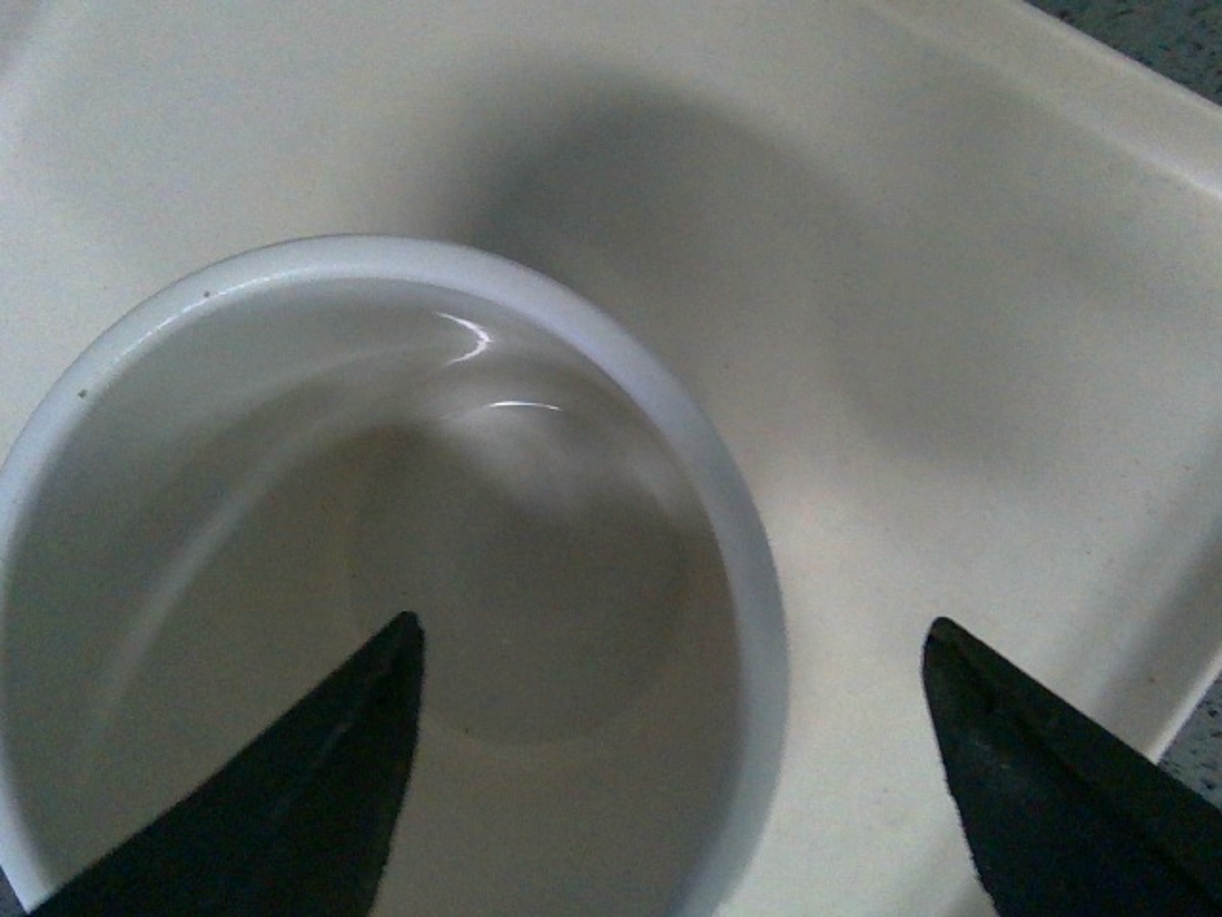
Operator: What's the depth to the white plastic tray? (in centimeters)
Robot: 16.2
